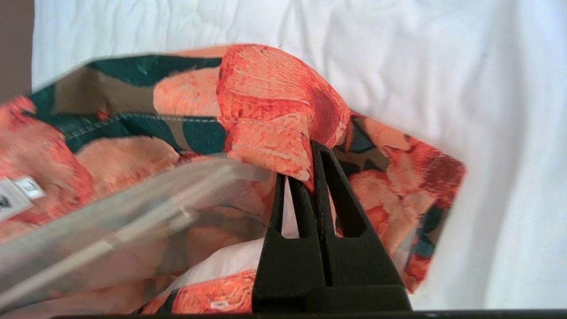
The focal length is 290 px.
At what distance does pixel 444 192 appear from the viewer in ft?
0.687

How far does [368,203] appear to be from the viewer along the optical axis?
0.817 feet

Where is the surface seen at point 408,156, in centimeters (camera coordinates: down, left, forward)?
(-0.4, -9.9, 22.7)

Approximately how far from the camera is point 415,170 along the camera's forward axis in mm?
224

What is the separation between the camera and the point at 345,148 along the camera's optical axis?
0.261 m

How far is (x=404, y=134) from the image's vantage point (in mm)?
228

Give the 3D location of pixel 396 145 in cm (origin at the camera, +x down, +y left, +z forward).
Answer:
(-1.2, -9.1, 23.2)

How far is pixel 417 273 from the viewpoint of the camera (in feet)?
0.758

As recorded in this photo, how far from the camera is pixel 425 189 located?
0.220 m

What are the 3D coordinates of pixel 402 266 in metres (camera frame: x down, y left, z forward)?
(0.088, -0.099, 0.237)

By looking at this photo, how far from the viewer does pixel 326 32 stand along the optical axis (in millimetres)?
250

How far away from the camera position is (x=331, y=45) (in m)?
0.250
